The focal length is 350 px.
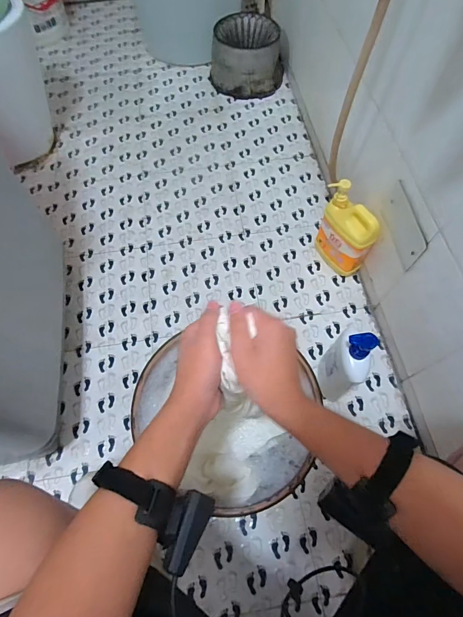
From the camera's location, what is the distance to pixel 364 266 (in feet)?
3.245

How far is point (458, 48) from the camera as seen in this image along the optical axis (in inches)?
21.69

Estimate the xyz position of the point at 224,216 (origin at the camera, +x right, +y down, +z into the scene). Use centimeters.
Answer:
(-2.2, -29.4, 112.0)

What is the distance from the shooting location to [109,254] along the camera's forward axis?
1.068 m

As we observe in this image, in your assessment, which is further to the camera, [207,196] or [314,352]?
[207,196]

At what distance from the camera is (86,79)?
143.5 centimetres

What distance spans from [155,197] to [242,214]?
29.9cm

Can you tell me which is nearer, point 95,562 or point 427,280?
point 95,562

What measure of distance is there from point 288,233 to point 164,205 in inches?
16.22

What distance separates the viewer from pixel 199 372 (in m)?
0.361

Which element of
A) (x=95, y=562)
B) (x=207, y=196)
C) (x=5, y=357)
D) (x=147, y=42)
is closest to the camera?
(x=95, y=562)

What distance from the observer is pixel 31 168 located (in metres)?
1.230

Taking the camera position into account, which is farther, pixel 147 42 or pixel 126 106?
pixel 147 42

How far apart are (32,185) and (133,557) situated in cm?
127.1

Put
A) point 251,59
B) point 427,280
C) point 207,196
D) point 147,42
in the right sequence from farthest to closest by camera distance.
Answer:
point 147,42 > point 251,59 > point 207,196 > point 427,280

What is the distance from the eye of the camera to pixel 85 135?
129.6 centimetres

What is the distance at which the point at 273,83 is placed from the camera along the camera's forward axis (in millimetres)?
1367

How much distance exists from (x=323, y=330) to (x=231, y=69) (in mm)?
1033

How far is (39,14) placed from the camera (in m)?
1.458

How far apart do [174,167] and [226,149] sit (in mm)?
197

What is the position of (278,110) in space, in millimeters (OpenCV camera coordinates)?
(181, -758, 1339)

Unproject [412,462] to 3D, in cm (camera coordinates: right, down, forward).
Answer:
(15.9, 13.5, 30.7)

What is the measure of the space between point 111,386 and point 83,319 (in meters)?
0.216
